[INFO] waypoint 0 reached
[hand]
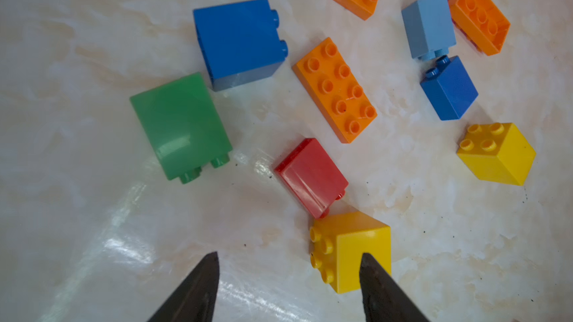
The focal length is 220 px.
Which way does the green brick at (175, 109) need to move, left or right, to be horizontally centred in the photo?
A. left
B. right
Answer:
B.
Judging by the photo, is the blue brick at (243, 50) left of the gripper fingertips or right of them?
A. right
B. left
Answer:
B.
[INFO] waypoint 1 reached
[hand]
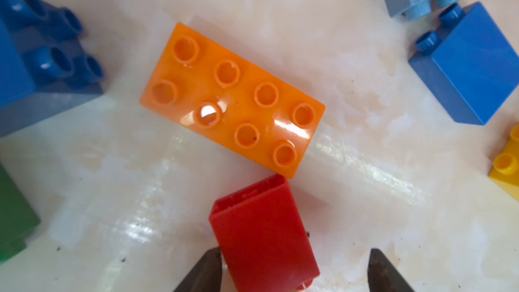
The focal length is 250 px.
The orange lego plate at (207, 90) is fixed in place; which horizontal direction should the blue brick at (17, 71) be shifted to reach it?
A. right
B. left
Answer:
A.
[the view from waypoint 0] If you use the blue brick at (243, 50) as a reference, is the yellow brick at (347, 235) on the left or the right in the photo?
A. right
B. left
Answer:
A.
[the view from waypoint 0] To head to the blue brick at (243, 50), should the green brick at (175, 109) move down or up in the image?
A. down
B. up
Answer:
B.
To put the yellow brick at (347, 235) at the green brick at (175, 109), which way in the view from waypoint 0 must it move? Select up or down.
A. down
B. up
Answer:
B.
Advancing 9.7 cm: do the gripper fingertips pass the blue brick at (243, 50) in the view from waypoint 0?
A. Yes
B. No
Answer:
A.
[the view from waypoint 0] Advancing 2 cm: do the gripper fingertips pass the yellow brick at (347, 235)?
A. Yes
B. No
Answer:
B.
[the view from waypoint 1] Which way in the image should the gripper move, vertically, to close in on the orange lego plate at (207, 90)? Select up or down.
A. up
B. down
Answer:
A.
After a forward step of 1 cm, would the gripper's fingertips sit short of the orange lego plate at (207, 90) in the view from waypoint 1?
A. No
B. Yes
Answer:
B.
